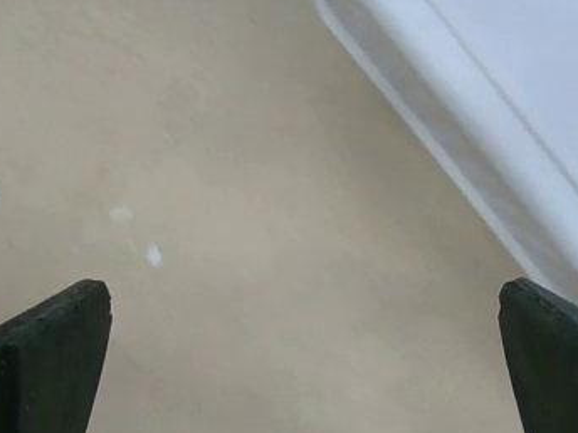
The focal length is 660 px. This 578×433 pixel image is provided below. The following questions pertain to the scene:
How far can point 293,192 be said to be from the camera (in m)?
0.255

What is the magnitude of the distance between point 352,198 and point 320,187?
13 mm

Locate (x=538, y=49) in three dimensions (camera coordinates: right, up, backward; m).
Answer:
(0.061, 0.040, -0.158)

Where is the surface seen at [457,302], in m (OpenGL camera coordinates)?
(0.066, -0.034, -0.255)

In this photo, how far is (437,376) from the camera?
0.260m

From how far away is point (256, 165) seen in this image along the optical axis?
255mm

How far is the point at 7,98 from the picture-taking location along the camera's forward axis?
0.263 metres

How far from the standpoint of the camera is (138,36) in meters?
0.253

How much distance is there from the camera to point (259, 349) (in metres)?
0.267

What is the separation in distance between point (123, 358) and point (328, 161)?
0.385 feet

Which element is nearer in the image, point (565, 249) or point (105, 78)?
point (565, 249)

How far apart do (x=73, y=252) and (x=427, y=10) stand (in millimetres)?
176

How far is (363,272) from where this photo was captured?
25.7 cm

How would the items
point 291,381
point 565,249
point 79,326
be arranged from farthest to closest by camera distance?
point 291,381 → point 565,249 → point 79,326

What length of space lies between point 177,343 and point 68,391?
0.146 m

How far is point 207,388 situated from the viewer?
0.893 feet

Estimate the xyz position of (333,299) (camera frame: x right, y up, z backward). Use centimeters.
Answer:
(1.8, -3.3, -26.0)

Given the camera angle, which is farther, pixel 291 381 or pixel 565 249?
pixel 291 381

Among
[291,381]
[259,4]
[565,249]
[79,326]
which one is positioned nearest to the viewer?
[79,326]

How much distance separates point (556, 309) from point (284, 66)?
0.157m

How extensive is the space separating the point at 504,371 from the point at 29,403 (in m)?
0.198

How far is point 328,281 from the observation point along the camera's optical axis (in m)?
0.259

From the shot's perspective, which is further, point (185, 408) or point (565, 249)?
point (185, 408)
